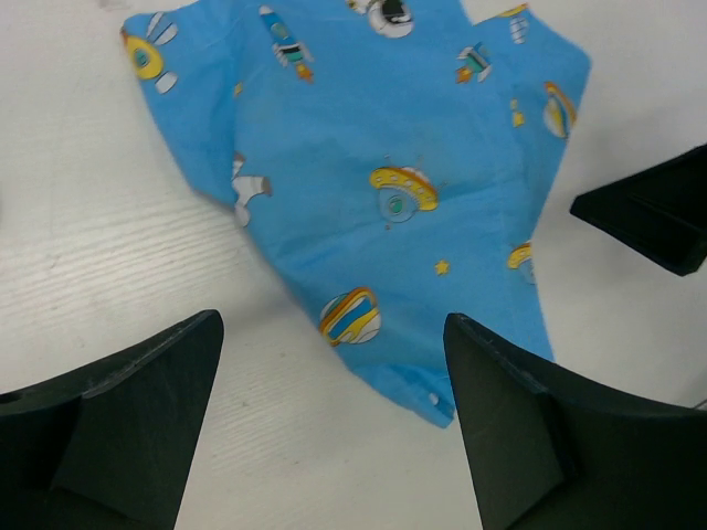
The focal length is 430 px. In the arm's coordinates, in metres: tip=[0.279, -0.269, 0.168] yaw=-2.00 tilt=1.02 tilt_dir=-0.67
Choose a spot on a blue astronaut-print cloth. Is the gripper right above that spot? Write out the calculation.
Blue astronaut-print cloth: pixel (381, 138)
Going straight down, the gripper lands at: (262, 317)
Offset right in the image ~ 0.081 m
Offset up in the image ~ 0.128 m
Image right, in the arm's axes = (cos(yaw), sin(yaw)) = (cos(-2.00), sin(-2.00)) = (-0.416, -0.909)
Image up, in the arm's axes = (-sin(yaw), cos(yaw)) = (0.909, -0.416)
Move = offset right * image right + offset up * image up = 0.081 * (-0.416, -0.909) + 0.128 * (0.909, -0.416) = (0.083, -0.127) m
New position = tip + move = (0.279, -0.269) + (0.083, -0.127) = (0.362, -0.396) m
Length of the move = sqrt(0.083**2 + (-0.127)**2) = 0.152 m
Lined up (within 0.02 m)? 0.152 >= 0.02, so no
